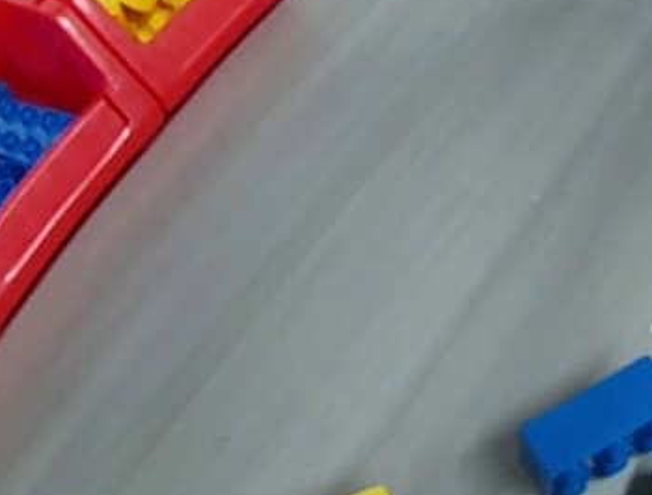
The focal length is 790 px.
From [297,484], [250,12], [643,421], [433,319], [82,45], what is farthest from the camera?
[250,12]

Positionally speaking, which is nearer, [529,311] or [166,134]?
[529,311]

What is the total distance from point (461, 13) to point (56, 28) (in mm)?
193

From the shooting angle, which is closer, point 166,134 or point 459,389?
point 459,389

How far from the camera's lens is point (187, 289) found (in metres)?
0.314

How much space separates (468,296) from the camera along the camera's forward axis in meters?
0.286

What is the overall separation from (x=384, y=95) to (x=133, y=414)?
0.177 metres

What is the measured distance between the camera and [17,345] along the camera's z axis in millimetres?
318

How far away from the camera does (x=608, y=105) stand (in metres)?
0.319

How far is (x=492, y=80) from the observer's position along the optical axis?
1.113 ft

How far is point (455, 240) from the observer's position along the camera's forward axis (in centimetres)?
30.0

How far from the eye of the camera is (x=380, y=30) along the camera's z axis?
370 millimetres

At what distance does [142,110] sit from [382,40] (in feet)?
0.400

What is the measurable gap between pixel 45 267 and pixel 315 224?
0.421 ft

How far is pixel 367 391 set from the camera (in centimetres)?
27.5

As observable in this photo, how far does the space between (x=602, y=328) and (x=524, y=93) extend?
0.385 feet

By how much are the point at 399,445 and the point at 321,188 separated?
4.56 inches

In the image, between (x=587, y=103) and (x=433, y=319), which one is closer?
(x=433, y=319)

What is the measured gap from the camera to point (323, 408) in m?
0.275

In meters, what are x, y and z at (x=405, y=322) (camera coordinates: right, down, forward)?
(0.029, 0.028, 0.286)

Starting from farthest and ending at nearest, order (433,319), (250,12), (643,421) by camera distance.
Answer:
(250,12) → (433,319) → (643,421)

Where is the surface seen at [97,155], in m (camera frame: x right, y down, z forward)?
(-0.097, -0.037, 0.318)

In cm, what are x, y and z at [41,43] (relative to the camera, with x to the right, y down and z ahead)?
(-13.4, -9.0, 33.3)
